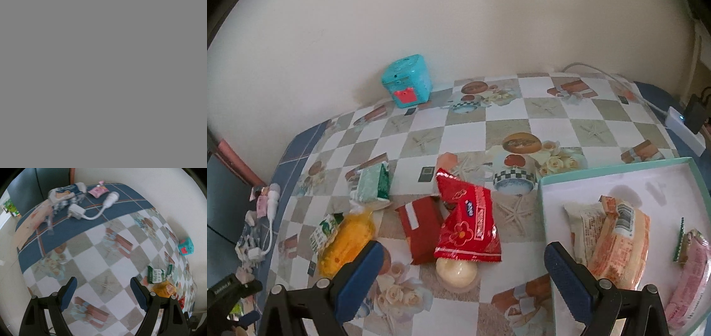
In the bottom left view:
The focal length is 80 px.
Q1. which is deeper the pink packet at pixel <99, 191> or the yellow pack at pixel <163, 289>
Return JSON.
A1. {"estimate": "pink packet"}

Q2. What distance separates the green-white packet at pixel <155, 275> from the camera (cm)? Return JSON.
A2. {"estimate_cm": 18.5}

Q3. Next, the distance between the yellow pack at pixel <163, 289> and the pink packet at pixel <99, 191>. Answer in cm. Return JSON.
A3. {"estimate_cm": 41.2}

